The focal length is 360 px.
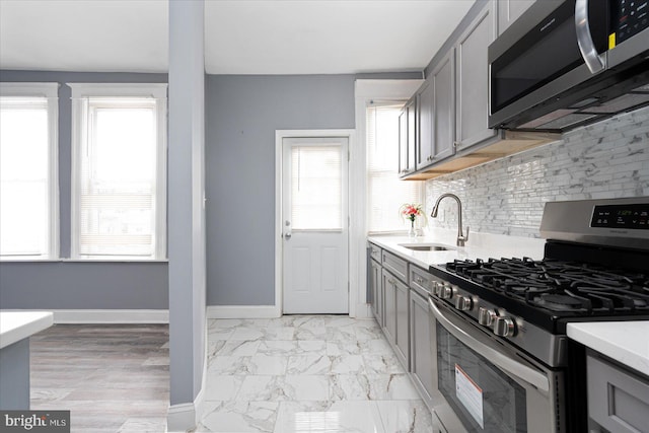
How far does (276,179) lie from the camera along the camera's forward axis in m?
4.17

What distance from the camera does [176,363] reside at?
198 cm

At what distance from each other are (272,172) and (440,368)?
299 centimetres

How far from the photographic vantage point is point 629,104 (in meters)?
1.35

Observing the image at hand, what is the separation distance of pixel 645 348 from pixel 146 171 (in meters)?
4.35

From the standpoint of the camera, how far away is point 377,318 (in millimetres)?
3604

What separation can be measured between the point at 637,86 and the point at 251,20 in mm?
2788

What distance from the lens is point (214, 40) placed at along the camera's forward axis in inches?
134

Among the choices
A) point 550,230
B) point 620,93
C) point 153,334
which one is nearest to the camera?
point 620,93

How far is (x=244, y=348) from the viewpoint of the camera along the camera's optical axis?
10.6 feet

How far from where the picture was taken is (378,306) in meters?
3.49

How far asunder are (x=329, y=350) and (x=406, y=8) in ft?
9.55

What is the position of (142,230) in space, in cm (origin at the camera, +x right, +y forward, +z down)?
(-207, 411, 16)

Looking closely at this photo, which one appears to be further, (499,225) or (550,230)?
(499,225)

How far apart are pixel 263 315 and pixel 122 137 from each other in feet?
8.42

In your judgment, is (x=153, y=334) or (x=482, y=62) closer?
(x=482, y=62)

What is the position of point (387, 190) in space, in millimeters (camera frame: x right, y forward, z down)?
(734, 4199, -305)

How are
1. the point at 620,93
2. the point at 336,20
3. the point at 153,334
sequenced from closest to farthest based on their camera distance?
the point at 620,93 → the point at 336,20 → the point at 153,334

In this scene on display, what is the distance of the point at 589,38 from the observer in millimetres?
1048

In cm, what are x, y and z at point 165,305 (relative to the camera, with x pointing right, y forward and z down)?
(-179, 408, 101)

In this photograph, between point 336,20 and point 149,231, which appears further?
point 149,231

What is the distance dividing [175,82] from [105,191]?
271 cm

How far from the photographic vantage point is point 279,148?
417 cm
